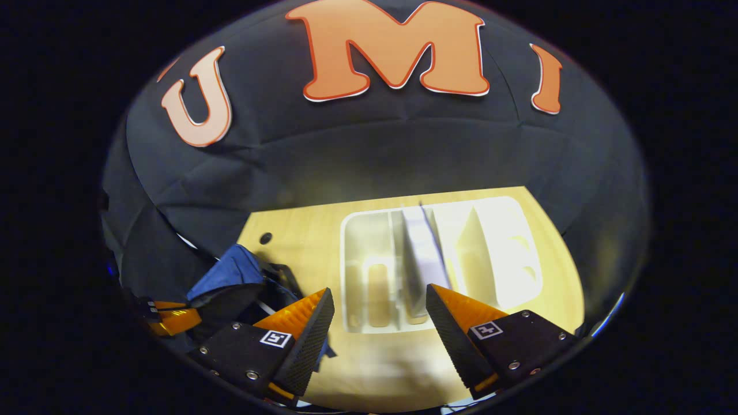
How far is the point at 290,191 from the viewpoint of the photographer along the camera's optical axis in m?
0.524

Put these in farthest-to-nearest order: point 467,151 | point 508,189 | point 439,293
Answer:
1. point 508,189
2. point 467,151
3. point 439,293

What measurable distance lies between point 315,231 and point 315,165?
0.716 ft

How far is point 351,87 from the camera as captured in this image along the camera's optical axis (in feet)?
0.823

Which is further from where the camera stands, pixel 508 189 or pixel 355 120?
pixel 508 189

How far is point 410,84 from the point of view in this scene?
24.4 centimetres

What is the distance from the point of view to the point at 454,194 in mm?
538

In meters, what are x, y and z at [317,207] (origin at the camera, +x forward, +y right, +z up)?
(0.596, -0.151, 0.067)

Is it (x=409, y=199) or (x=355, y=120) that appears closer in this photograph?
(x=355, y=120)

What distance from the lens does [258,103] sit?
0.253 meters

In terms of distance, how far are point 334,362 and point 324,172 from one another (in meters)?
0.520

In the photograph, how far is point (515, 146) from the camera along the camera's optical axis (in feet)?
1.173

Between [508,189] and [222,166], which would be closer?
[222,166]

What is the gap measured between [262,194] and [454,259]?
0.581 meters

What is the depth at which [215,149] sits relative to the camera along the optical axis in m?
0.333

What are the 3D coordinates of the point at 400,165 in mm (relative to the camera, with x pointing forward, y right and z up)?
(444, 91, 170)

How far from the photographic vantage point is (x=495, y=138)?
346 millimetres

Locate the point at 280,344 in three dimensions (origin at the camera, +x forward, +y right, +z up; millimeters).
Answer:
(60, -37, -59)

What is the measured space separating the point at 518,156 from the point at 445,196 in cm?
28.7

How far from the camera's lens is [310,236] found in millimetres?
539

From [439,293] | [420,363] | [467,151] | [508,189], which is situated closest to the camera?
[439,293]

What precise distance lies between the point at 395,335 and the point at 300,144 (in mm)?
515

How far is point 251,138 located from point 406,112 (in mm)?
341
